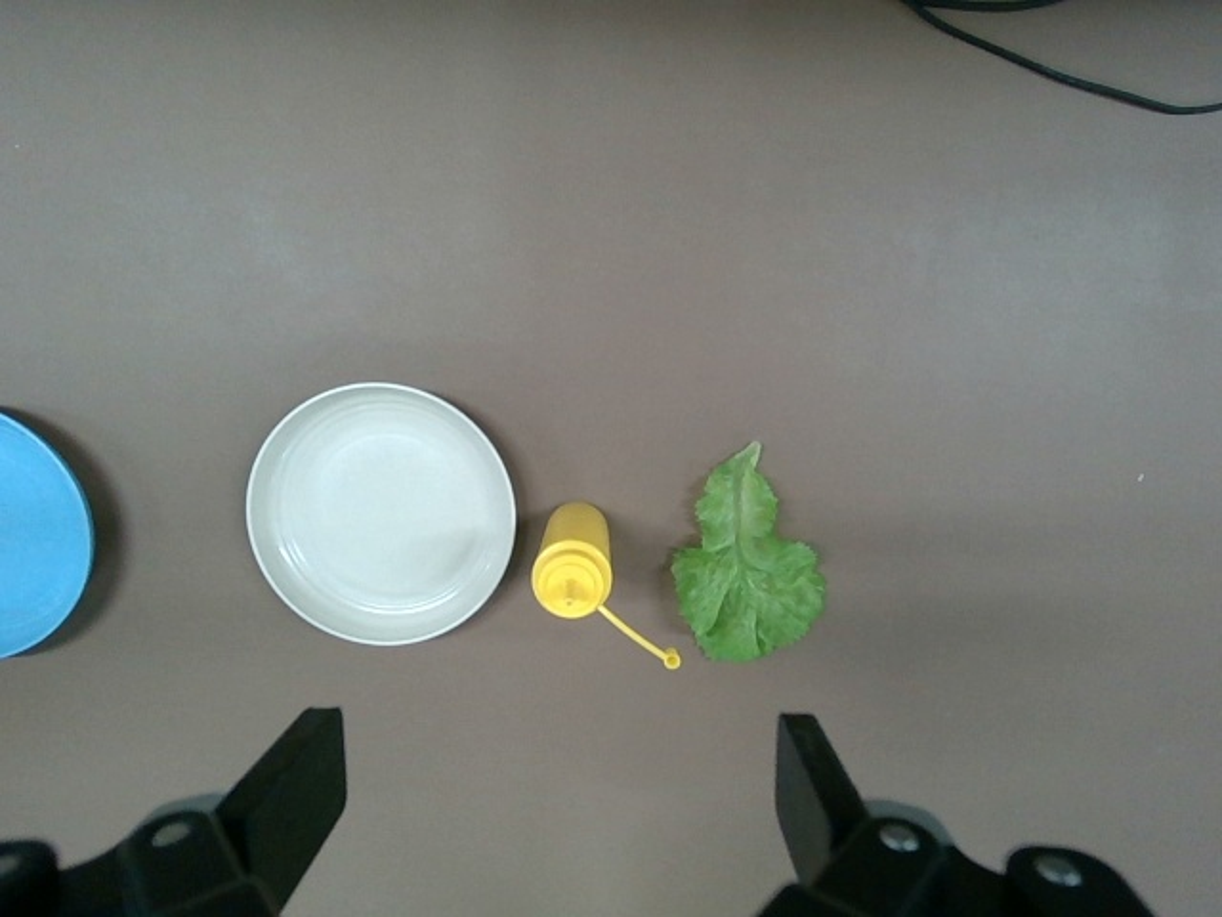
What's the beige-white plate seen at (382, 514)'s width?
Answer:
19.8 cm
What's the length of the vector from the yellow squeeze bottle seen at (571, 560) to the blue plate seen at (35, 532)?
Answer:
42.8 cm
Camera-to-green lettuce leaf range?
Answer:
57.2 cm
